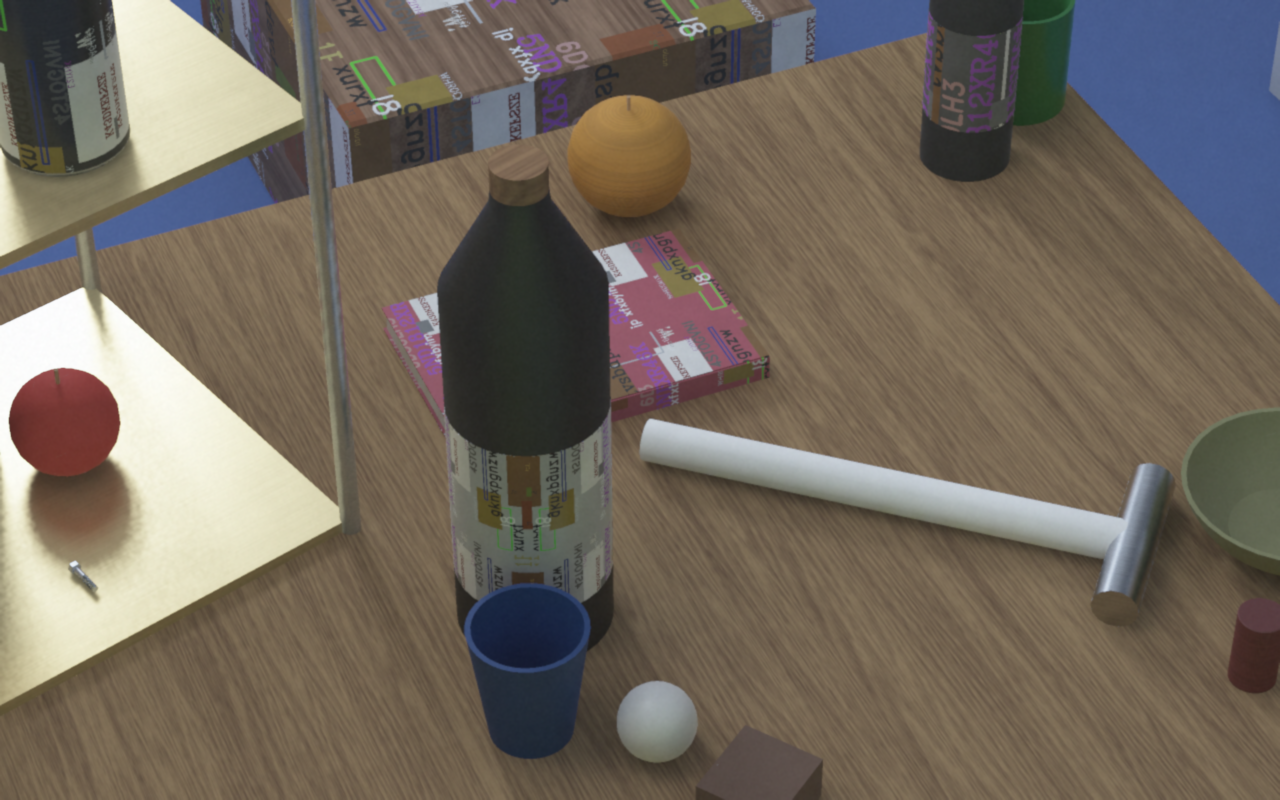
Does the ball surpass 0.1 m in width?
no
